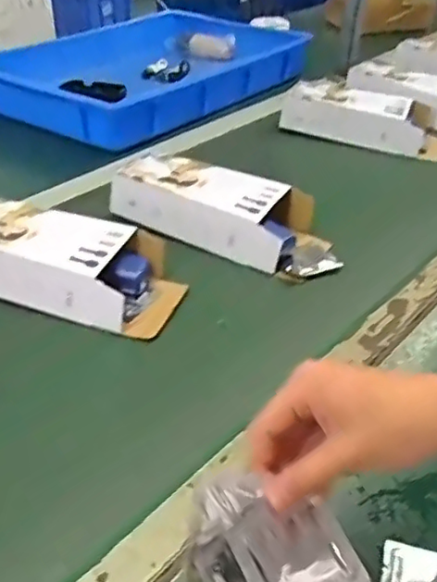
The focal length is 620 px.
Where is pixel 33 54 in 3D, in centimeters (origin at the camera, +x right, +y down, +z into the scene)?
(-36.5, -46.7, 124.9)

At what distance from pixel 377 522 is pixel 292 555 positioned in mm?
107

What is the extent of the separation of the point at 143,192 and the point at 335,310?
0.838ft

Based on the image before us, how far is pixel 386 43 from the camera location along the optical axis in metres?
1.46

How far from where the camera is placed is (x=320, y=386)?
0.34m

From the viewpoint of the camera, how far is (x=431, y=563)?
40.2 cm

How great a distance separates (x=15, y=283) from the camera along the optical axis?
0.60 metres

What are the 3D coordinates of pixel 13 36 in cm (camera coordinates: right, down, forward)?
(-60.0, -74.2, 185.1)

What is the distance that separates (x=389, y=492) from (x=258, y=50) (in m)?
0.98

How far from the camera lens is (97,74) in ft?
4.03

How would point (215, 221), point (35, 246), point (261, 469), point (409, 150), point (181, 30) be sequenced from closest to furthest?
1. point (261, 469)
2. point (35, 246)
3. point (215, 221)
4. point (409, 150)
5. point (181, 30)

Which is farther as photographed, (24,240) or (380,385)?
(24,240)

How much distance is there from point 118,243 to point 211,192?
0.14 meters

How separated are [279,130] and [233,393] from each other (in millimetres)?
480

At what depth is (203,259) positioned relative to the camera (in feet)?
2.29

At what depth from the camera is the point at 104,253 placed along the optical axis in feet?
1.98

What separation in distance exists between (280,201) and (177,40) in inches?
28.00

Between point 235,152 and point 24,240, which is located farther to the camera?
point 235,152

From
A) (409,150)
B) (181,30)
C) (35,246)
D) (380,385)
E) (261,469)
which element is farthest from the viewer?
(181,30)

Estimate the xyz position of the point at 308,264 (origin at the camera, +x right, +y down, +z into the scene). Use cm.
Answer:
(10.0, -2.9, 68.8)

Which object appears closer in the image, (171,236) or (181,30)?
(171,236)

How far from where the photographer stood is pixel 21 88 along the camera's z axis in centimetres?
92.8

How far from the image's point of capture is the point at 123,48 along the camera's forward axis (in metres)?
1.30
